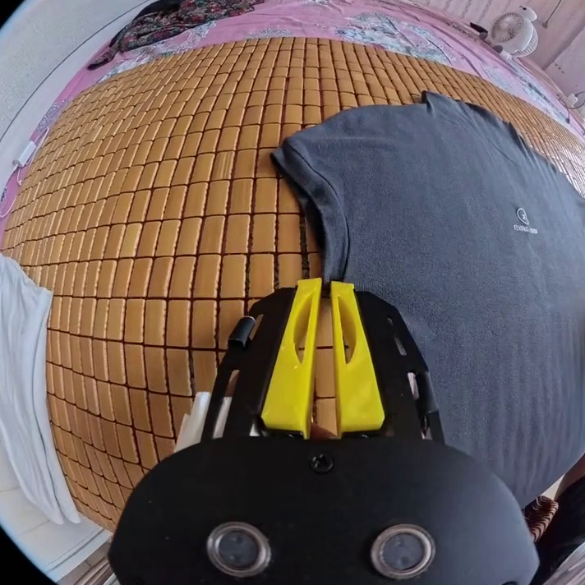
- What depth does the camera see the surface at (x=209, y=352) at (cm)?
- 17.6 cm
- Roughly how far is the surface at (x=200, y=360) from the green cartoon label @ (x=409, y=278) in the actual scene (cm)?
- not in this picture
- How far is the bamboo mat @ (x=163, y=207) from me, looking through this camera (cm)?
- 21.1 cm
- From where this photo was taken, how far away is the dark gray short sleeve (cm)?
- 18.5 cm
